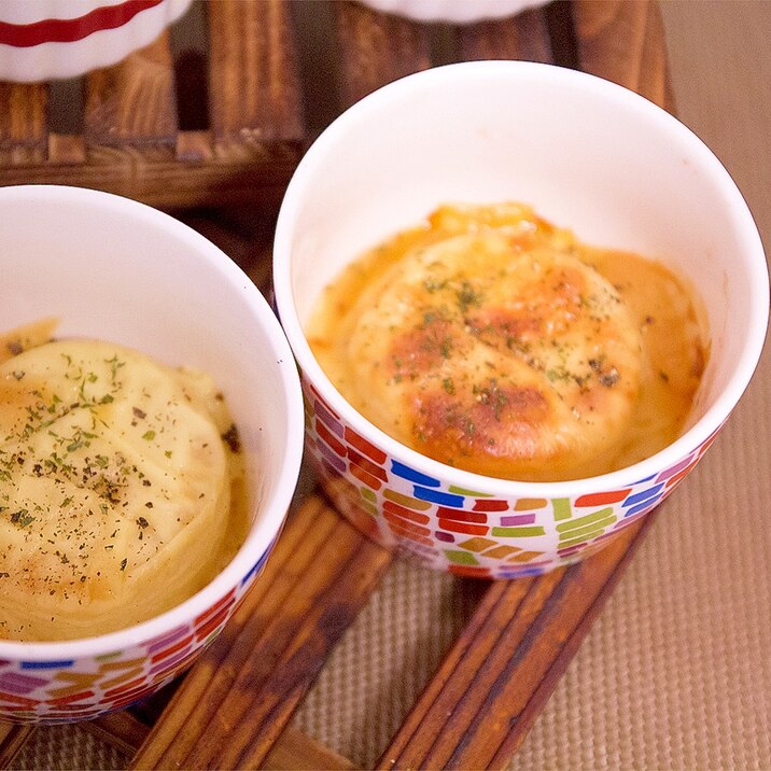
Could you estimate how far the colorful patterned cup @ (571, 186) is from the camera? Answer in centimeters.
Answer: 33.0 centimeters or so.
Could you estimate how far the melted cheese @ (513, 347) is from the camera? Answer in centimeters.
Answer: 30.4 centimeters or so.
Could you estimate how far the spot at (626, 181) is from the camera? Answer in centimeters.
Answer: 32.2 centimeters or so.
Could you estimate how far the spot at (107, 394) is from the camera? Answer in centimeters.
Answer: 28.8 centimeters or so.
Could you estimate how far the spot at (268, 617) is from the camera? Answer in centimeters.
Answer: 29.4 centimeters or so.
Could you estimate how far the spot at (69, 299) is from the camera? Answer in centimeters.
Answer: 29.8 centimeters or so.
